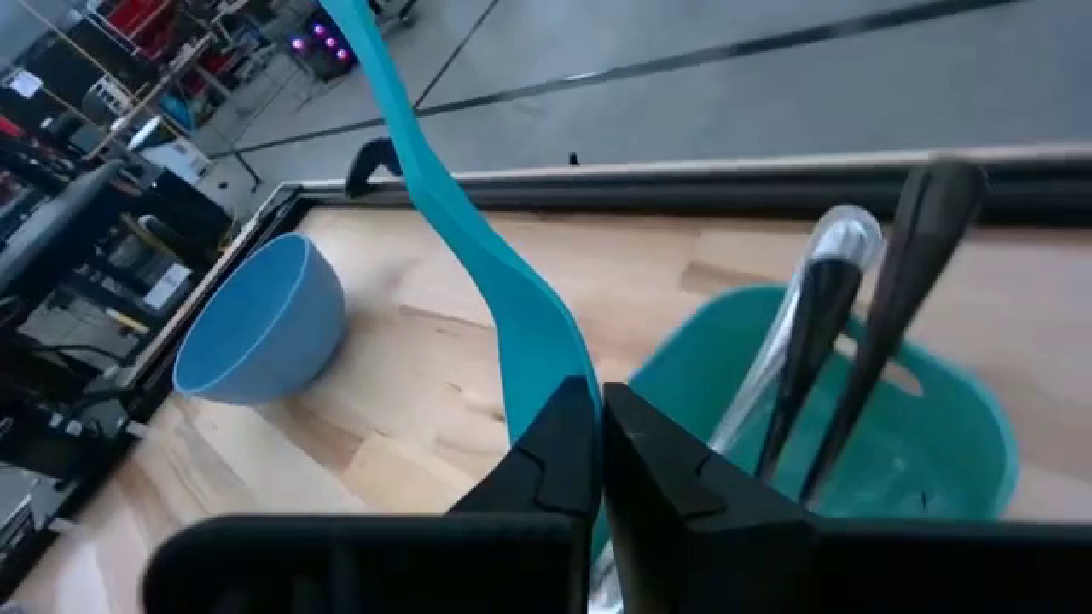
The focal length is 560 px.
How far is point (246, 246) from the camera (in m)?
0.694
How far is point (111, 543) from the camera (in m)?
0.489
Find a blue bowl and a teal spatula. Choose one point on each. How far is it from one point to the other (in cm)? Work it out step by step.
Blue bowl: at (263, 365), depth ≈ 38.7 cm
Teal spatula: at (543, 352), depth ≈ 11.5 cm
Difference across the image ≈ 20.0 cm
Depth difference = 38.7 − 11.5 = 27.2 cm
Distance = √(difference across the image² + depth difference²) = √(20.0² + 27.2²) = 33.8 cm
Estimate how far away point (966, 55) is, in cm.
137.0
